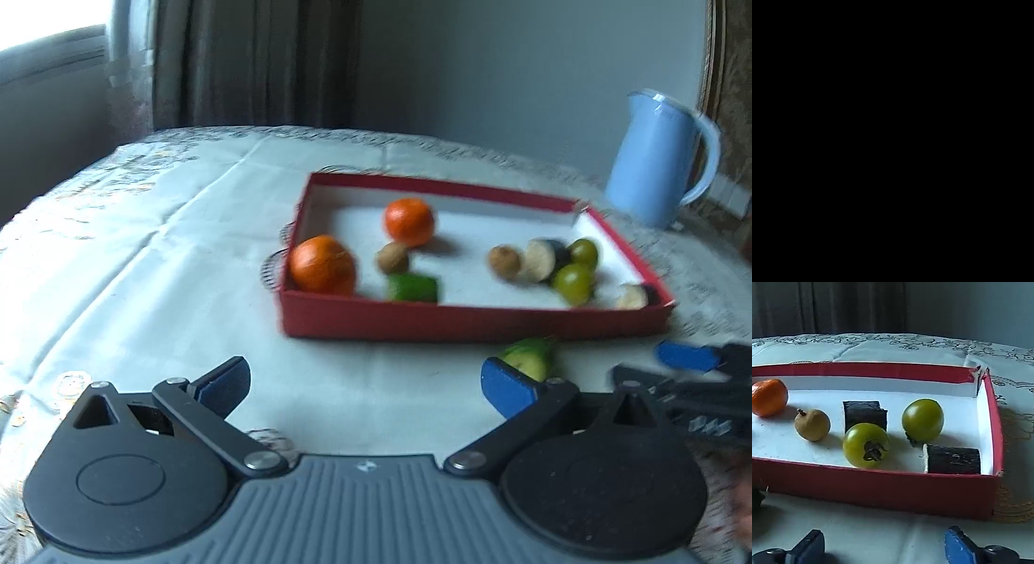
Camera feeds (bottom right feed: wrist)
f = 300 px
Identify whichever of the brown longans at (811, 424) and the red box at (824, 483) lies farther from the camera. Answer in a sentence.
The brown longans are further away.
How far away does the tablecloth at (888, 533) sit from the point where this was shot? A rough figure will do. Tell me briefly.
Around 167 millimetres.
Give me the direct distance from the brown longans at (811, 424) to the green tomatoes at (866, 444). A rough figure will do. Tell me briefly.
Approximately 64 millimetres.
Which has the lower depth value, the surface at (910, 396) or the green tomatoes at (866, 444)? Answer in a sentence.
The green tomatoes at (866, 444) are closer to the camera.
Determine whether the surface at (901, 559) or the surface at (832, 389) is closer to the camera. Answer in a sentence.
That's the surface at (901, 559).
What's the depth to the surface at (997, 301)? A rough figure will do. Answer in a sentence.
I'd say 1063 millimetres.
